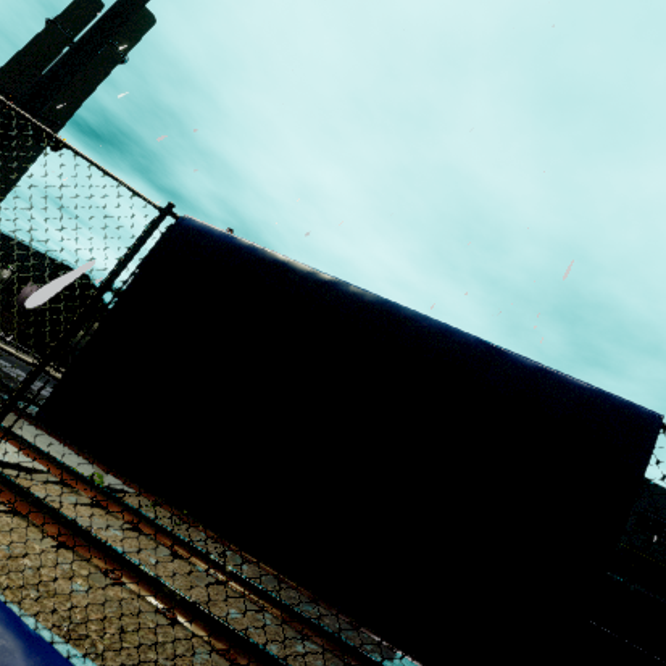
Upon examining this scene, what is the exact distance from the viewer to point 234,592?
6876 millimetres

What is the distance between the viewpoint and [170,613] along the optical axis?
4.83 m

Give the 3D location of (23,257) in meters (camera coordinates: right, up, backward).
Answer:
(-28.28, 6.86, -53.63)

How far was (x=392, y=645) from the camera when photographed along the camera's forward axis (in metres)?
7.87

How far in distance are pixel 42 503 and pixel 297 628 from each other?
10.6 ft

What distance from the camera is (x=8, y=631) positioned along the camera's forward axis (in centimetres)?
286

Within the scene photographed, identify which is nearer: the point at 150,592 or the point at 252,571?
the point at 150,592

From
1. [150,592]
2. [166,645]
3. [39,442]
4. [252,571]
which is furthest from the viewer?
[39,442]

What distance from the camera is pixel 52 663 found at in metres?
2.80

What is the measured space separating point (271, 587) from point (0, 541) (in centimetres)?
448

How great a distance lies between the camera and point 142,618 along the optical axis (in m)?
4.65

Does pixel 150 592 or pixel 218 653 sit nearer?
pixel 218 653

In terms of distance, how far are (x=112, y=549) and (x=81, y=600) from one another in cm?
82

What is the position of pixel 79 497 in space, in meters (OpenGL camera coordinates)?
(-3.46, -2.35, -7.77)

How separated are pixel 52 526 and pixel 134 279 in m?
3.01

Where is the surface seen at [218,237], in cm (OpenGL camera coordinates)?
(-87, 75, -438)

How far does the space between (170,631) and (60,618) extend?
88 centimetres

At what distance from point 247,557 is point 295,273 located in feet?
22.4

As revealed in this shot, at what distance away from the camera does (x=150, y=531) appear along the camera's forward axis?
7.57 m

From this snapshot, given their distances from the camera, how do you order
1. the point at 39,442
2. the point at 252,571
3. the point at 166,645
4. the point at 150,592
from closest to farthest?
the point at 166,645 → the point at 150,592 → the point at 252,571 → the point at 39,442

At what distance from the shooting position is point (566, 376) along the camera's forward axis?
3214mm

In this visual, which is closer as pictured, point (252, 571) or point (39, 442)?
point (252, 571)

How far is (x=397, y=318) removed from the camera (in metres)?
3.67
